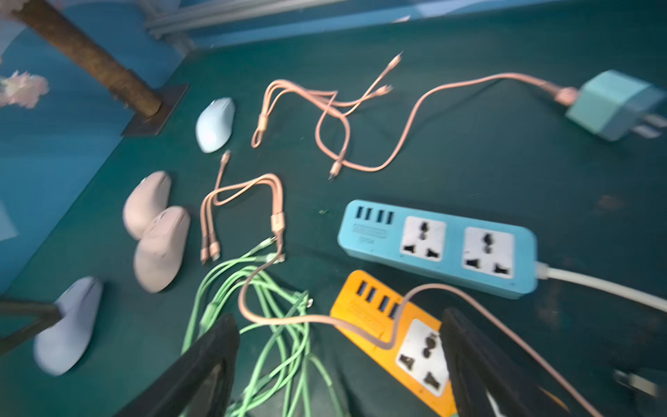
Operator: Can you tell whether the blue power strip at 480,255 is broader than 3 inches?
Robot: no
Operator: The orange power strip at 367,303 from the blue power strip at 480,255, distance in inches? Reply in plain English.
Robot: distance from the orange power strip at 367,303 to the blue power strip at 480,255 is roughly 4.0 inches
